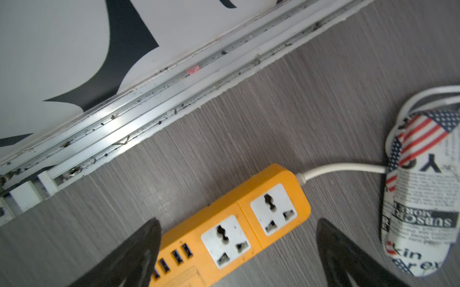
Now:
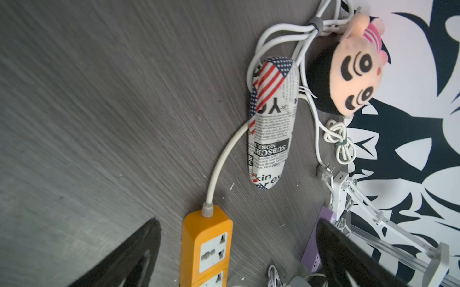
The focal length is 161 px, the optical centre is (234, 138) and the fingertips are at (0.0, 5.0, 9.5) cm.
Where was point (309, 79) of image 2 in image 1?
out of view
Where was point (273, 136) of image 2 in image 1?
[427, 201]
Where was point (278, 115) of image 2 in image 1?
[437, 175]
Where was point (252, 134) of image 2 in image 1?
[391, 191]
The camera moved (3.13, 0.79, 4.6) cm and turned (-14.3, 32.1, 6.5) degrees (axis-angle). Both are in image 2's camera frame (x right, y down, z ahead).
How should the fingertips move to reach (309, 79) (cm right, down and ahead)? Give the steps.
Same point in image 1: out of view, so can't triangulate
Estimated depth ≈ 26.1 cm
Right of the camera ≈ 12.1 cm
Down from the camera ≈ -9.0 cm
From the fingertips = (right, down, depth) - fingertips = (12.1, -9.0, 26.1) - (0.0, 5.0, 9.5) = (12.1, -14.0, 16.6) cm
Between the fingers? no
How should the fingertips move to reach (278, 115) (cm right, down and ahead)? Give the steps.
Same point in image 1: (437, 175)
Lens distortion: small, but non-square pixels can throw off triangulation
Estimated depth ≈ 17.7 cm
Right of the camera = (x - centre x) · depth / focal length = (278 - 234) · 17.7 / 161 = 4.8 cm
Down from the camera = (y - centre y) · depth / focal length = (115 - 138) · 17.7 / 161 = -2.5 cm
From the fingertips = (right, down, depth) - fingertips = (4.8, -2.5, 17.7) - (0.0, 5.0, 9.5) = (4.8, -7.5, 8.2) cm
Between the fingers? no
